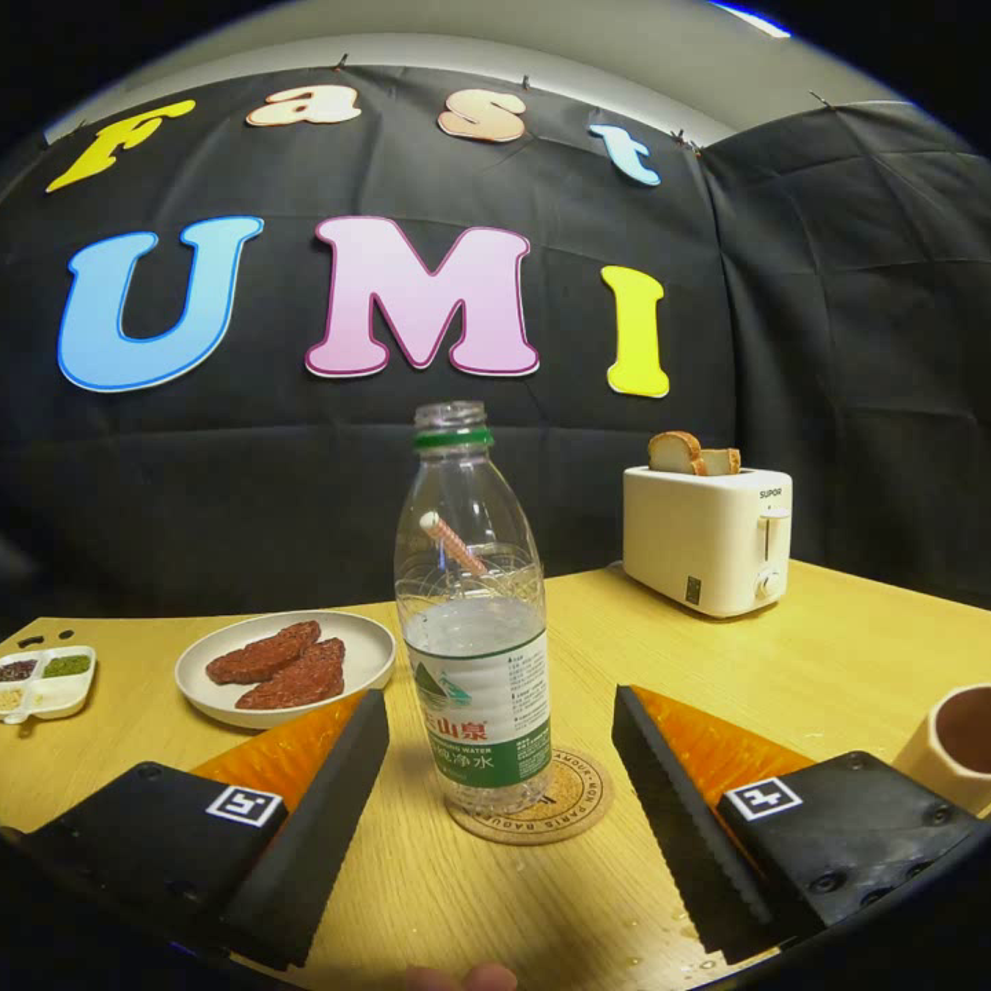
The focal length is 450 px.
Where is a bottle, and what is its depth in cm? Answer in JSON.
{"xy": [467, 548], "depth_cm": 16.3}
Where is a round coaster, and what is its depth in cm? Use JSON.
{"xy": [570, 807], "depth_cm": 19.1}
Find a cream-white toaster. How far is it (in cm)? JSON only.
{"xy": [705, 525], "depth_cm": 41.8}
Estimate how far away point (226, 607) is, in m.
0.503
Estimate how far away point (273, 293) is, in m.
0.476
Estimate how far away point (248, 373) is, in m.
0.480
